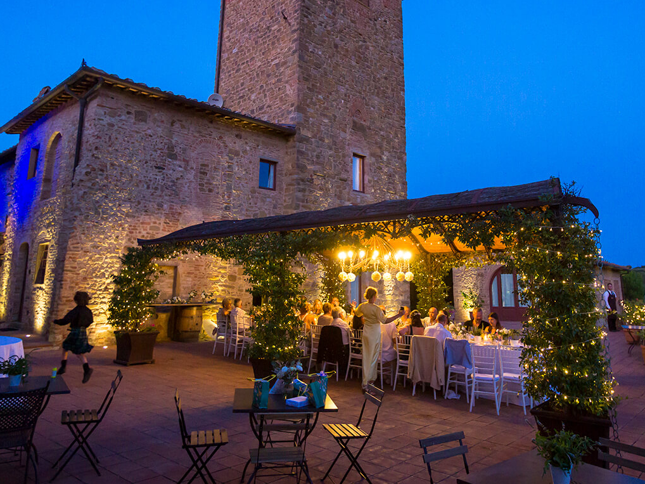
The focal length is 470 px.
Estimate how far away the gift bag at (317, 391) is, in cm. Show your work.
Opposite edges: (317, 376), (315, 408)
True span ≈ 24.5 cm
Apparent span = √((317 - 315)² + (408 - 376)²) = 32 px
Distance from the camera = focal length × true span / apparent span = 470 × 24.5 / 32 = 359.8 cm
